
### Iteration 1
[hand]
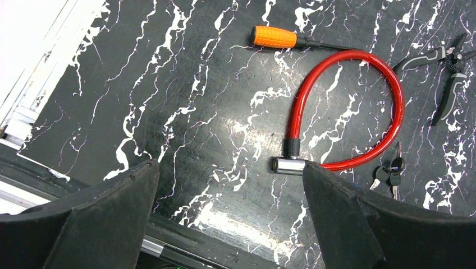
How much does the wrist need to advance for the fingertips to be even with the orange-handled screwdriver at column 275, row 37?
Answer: roughly 24.1 cm

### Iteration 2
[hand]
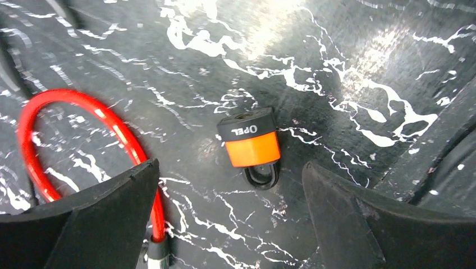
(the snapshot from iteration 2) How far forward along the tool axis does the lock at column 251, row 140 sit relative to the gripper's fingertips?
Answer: roughly 3.8 cm
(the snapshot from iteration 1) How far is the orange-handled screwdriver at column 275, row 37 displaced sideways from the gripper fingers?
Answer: right 6.1 cm
